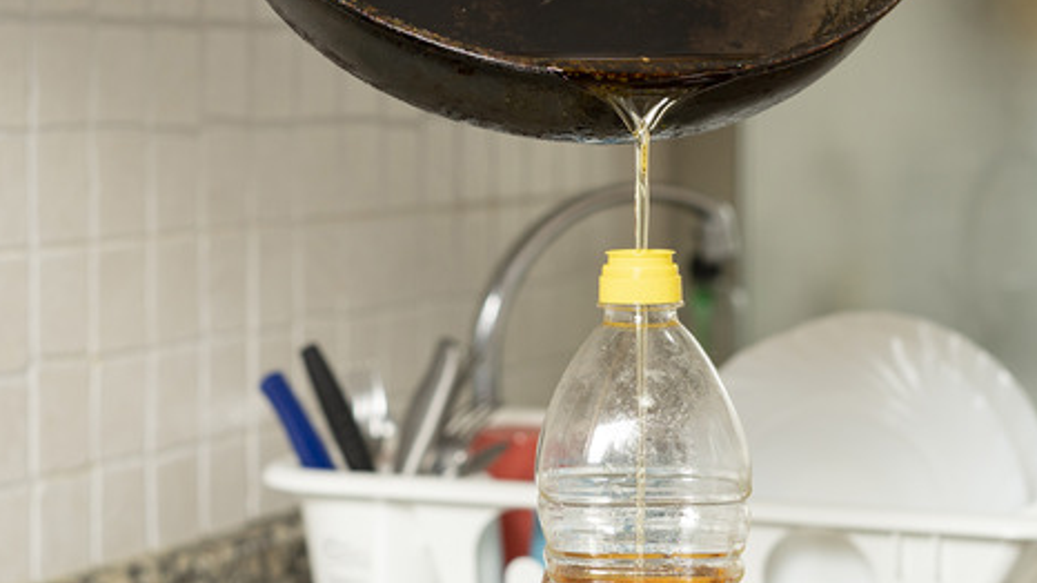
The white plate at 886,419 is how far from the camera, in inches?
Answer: approximately 73.1 in
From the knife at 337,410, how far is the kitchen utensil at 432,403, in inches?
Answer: approximately 2.3 in
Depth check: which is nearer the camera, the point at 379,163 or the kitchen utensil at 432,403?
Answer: the kitchen utensil at 432,403
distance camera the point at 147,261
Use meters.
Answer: approximately 1.920 m
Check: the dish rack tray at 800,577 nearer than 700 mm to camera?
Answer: no
